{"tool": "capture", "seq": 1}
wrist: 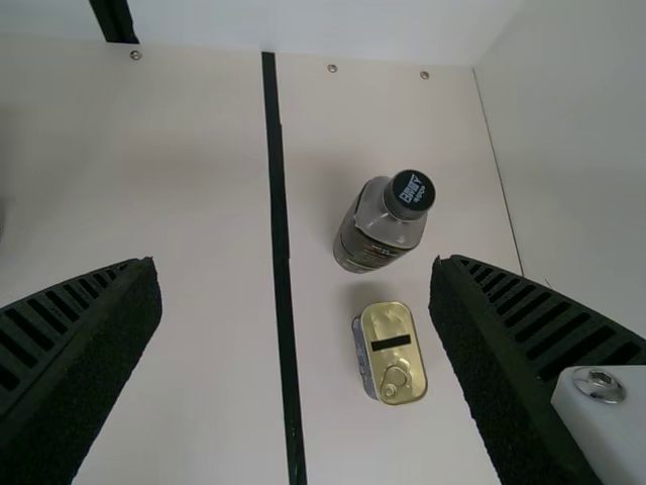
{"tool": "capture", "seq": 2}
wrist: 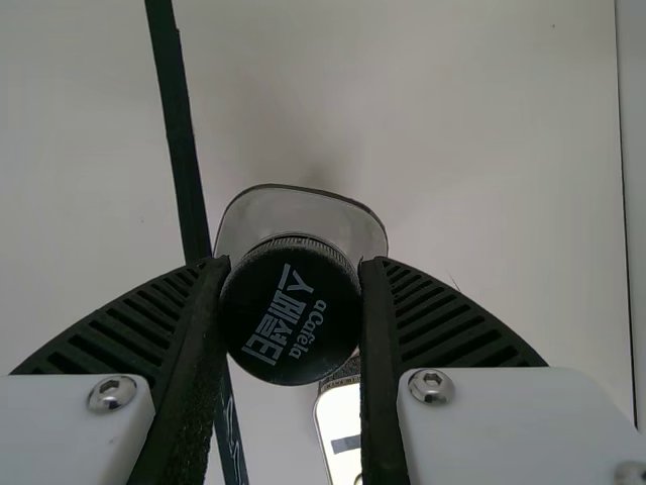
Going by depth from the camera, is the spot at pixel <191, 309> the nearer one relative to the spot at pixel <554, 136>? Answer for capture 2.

yes

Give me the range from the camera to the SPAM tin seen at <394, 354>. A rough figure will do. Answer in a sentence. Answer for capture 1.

Relative to the camera, the SPAM tin seen at <394, 354> sits at a depth of 40 cm.

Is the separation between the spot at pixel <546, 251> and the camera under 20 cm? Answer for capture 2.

no

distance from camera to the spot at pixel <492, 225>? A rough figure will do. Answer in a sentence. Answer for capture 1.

Along the camera's viewing axis, the spot at pixel <492, 225> is 52 cm out.

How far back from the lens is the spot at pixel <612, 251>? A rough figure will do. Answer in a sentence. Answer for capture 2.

The spot at pixel <612, 251> lies at roughly 29 cm from the camera.

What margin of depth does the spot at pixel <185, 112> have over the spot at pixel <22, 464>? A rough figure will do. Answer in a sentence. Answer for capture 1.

The depth of the spot at pixel <185, 112> exceeds that of the spot at pixel <22, 464> by 42 cm.

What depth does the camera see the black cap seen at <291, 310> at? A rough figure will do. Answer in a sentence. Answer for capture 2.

The distance between the lens and the black cap seen at <291, 310> is 10 cm.

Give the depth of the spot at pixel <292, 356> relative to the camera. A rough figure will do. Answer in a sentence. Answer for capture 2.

Judging by eye, the spot at pixel <292, 356> is 10 cm from the camera.

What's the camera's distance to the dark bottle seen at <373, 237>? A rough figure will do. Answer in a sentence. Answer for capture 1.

The depth of the dark bottle seen at <373, 237> is 36 cm.

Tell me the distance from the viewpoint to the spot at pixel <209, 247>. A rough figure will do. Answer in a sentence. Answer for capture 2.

The spot at pixel <209, 247> has a depth from the camera of 28 cm.

